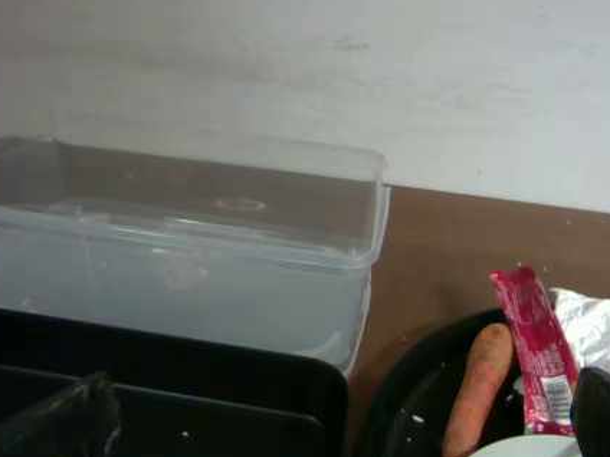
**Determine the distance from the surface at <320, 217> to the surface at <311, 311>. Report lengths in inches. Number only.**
7.4

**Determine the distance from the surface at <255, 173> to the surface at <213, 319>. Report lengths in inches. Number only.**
7.6

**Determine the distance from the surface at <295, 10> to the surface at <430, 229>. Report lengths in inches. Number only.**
11.8

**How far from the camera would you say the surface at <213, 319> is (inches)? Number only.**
12.1

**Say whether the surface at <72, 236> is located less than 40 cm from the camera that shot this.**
Yes.

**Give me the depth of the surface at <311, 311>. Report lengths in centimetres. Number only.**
29.1

